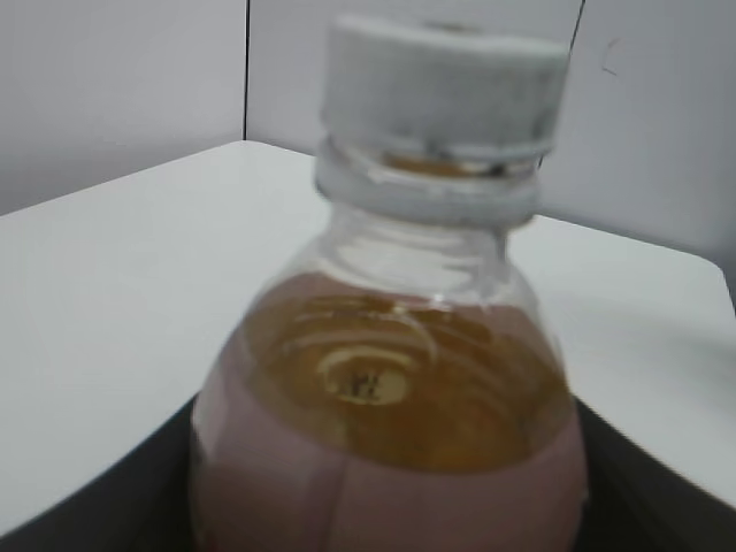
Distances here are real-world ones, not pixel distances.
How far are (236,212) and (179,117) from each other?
211 millimetres

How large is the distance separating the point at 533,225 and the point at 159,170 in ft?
1.311

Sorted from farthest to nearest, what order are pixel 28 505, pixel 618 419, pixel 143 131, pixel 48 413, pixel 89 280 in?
pixel 143 131 > pixel 89 280 > pixel 618 419 > pixel 48 413 > pixel 28 505

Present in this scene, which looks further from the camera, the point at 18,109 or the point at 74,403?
the point at 18,109

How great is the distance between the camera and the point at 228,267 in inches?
17.01

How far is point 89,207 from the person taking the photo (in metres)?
0.498

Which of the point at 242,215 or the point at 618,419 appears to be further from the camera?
the point at 242,215

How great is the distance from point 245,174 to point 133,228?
17.7cm

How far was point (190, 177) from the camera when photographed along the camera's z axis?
1.956ft

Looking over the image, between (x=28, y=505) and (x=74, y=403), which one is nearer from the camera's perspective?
(x=28, y=505)

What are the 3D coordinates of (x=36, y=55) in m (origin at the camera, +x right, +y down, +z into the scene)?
(-0.299, -0.181, 0.513)

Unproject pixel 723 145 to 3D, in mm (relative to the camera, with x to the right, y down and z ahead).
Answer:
(340, -107, 546)

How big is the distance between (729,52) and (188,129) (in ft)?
1.872

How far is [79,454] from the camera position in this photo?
25.7 centimetres

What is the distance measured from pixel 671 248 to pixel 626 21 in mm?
235

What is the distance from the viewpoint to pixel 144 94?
2.035 feet

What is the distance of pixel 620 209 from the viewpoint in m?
0.608

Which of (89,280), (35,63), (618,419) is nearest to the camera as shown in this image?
(618,419)

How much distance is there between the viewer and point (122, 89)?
0.596 m

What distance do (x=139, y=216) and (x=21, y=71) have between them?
0.560 ft

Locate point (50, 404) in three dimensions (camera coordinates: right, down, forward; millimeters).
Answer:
(-157, 73, 282)

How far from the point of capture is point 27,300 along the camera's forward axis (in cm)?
35.8

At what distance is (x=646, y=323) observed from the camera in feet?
1.431
